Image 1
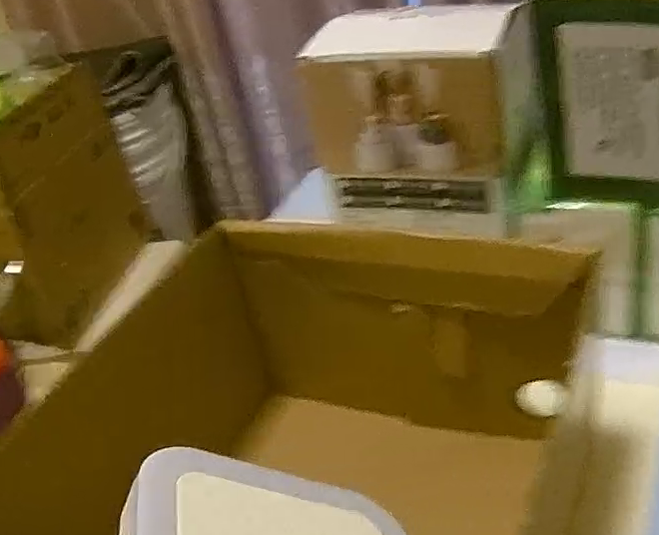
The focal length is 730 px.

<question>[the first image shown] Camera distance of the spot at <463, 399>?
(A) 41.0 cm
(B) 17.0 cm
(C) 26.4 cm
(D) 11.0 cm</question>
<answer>(A) 41.0 cm</answer>
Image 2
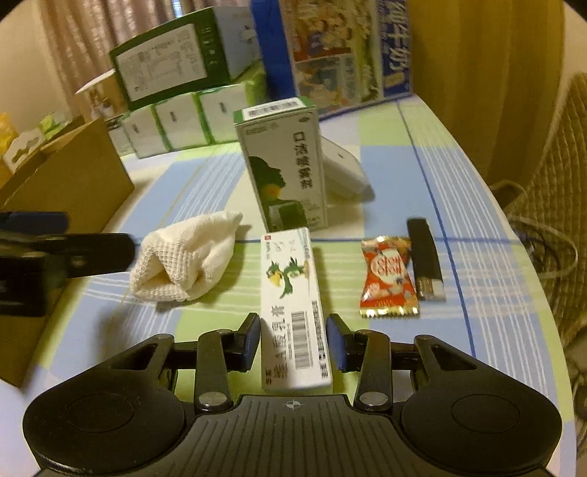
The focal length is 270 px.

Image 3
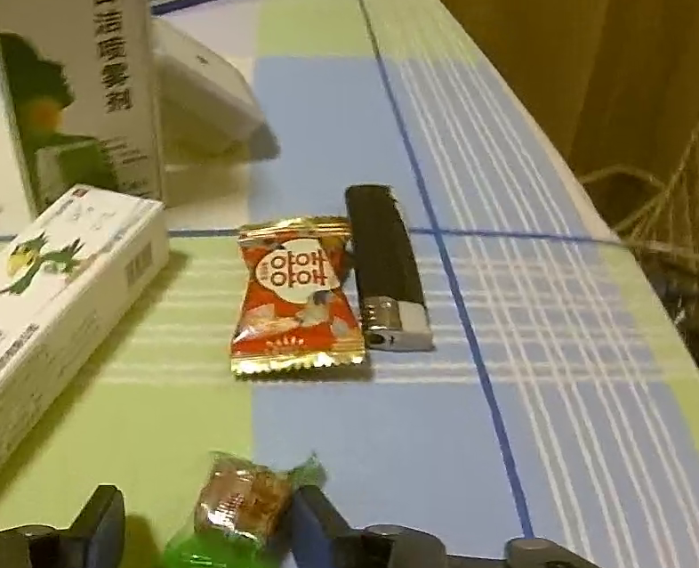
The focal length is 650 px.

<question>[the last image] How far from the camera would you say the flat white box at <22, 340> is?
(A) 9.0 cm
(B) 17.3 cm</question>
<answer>(B) 17.3 cm</answer>
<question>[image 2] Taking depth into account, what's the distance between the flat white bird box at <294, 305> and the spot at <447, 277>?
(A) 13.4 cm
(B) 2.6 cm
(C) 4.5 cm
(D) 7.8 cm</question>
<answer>(A) 13.4 cm</answer>
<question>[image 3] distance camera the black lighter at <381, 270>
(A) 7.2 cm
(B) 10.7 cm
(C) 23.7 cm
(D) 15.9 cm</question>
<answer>(C) 23.7 cm</answer>
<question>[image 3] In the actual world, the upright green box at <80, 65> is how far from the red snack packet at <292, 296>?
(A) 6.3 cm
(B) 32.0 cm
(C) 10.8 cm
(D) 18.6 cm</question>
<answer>(C) 10.8 cm</answer>
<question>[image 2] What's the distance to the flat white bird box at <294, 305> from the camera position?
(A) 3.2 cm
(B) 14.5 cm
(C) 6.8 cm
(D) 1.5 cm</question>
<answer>(B) 14.5 cm</answer>
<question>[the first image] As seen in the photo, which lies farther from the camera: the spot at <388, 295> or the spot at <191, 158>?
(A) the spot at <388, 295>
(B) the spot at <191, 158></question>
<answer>(B) the spot at <191, 158></answer>
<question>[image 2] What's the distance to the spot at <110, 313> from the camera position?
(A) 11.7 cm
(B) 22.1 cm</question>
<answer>(B) 22.1 cm</answer>
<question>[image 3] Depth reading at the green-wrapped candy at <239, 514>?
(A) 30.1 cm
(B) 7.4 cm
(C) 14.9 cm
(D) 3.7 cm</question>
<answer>(C) 14.9 cm</answer>
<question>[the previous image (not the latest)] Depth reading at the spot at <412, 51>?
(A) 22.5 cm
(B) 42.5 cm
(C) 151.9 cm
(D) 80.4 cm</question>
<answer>(B) 42.5 cm</answer>
